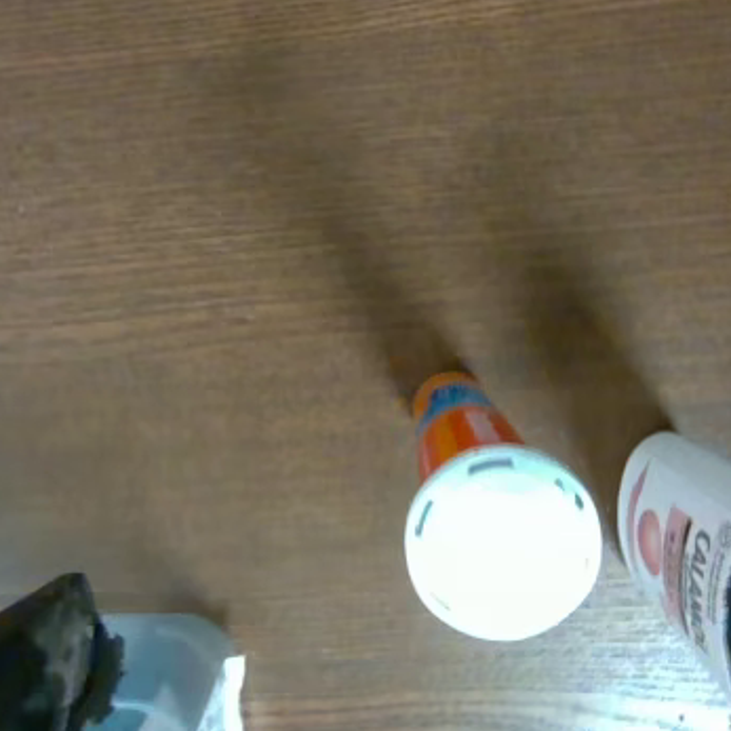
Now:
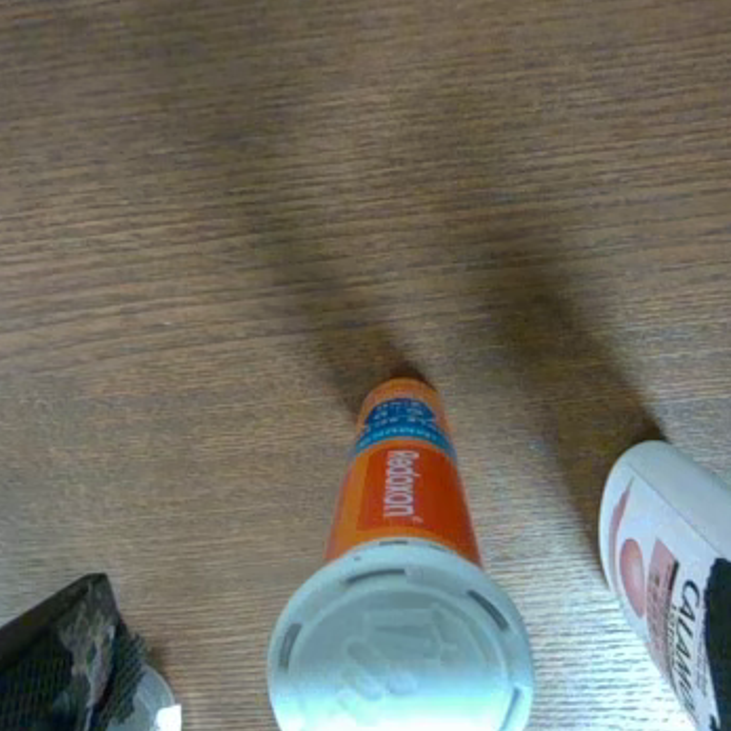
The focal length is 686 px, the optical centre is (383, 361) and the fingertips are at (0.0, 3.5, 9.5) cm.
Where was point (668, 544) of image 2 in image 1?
[683, 508]
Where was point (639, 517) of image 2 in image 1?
[656, 489]
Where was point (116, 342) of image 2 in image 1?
[204, 332]
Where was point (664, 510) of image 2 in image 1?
[680, 483]
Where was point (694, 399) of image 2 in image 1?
[701, 399]
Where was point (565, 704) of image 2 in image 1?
[583, 671]
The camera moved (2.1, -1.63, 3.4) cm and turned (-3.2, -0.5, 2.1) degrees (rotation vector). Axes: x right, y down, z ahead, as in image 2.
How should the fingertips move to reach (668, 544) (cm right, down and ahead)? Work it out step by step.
Same point in image 1: (683, 508)
Lens distortion: small
With the camera's turn undone = (683, 508) rotated by (3.2, 0.5, -2.1) degrees = (692, 458)
Parallax in y = 458 − 544 = -86 px
Pixels from centre = 458 − 361 = 97 px
Depth = (focal length × move down − pixels from centre × move ahead) ÷ parallax = (686 × (-1.63) − 97 × 3.4) ÷ (-86) = (-1118.18 − 329.8) ÷ (-86) = -1447.98 ÷ (-86) = 16.8 cm
Right of the camera = (x − centre x) × depth ÷ focal length = (668 − 383) × 16.8 ÷ 686 = 7.0 cm
Down from the camera = (y − centre y) × depth ÷ focal length = (544 − 361) × 16.8 ÷ 686 = 4.5 cm
From the fingertips = (right, down, depth) − fingertips = (7.0, 4.5, 16.8) − (0.0, 3.5, 9.5) = (7.0, 1.0, 7.3) cm
Between the fingers? no
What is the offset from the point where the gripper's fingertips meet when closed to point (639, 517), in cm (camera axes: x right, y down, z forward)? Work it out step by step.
Same point in image 1: (656, 489)
Lens distortion: small
With the camera's turn undone = (656, 489) rotated by (3.2, 0.5, -2.1) degrees = (664, 440)
Parallax in y = 440 − 517 = -77 px
Pixels from centre = 440 − 361 = 79 px
Depth = (focal length × move down − pixels from centre × move ahead) ÷ parallax = (686 × (-1.63) − 79 × 3.4) ÷ (-77) = (-1118.18 − 268.6) ÷ (-77) = -1386.78 ÷ (-77) = 18.0 cm
Right of the camera = (x − centre x) × depth ÷ focal length = (639 − 383) × 18.0 ÷ 686 = 6.7 cm
Down from the camera = (y − centre y) × depth ÷ focal length = (517 − 361) × 18.0 ÷ 686 = 4.1 cm
From the fingertips = (right, down, depth) − fingertips = (6.7, 4.1, 18.0) − (0.0, 3.5, 9.5) = (6.7, 0.6, 8.5) cm
Between the fingers? no
